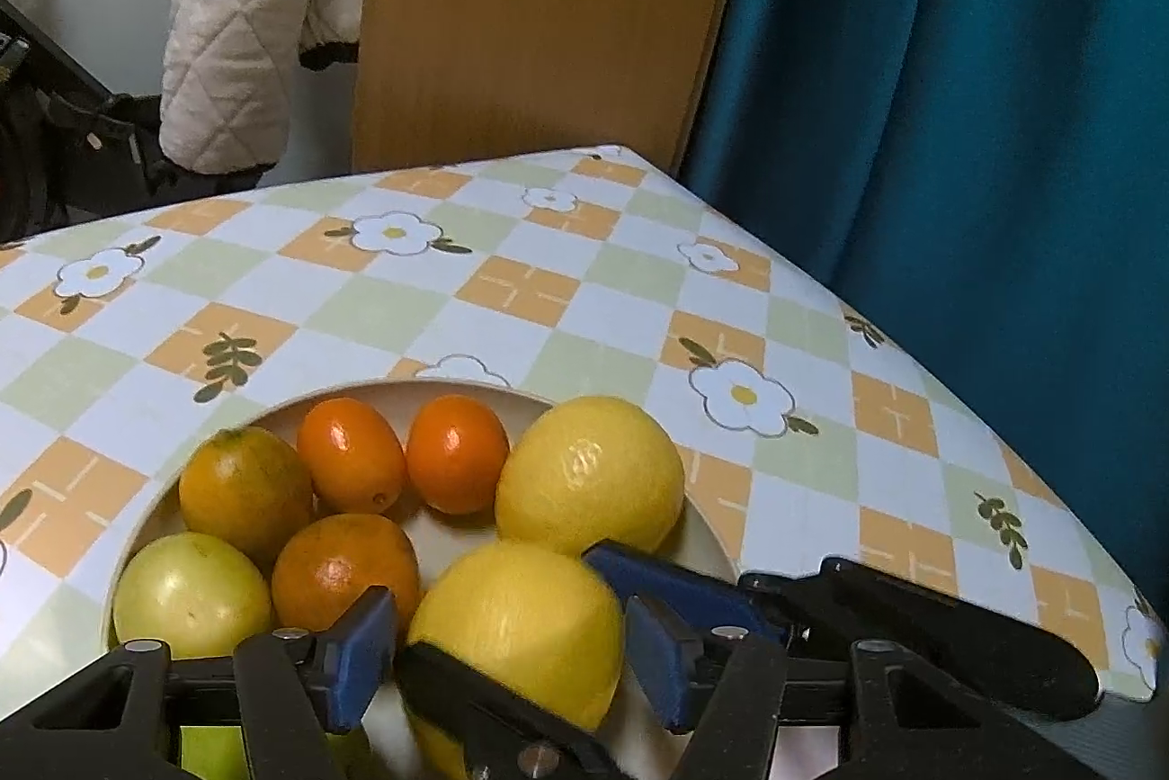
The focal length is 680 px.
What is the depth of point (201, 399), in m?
0.269
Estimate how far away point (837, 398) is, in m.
0.334
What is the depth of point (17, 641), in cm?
17.6
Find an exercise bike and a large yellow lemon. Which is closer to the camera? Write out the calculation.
Exercise bike: pixel (1, 138), depth ≈ 79.3 cm
Large yellow lemon: pixel (595, 470), depth ≈ 19.6 cm
Depths: 19.6 < 79.3
Closer: large yellow lemon
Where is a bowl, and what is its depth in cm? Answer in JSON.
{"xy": [630, 730], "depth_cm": 18.0}
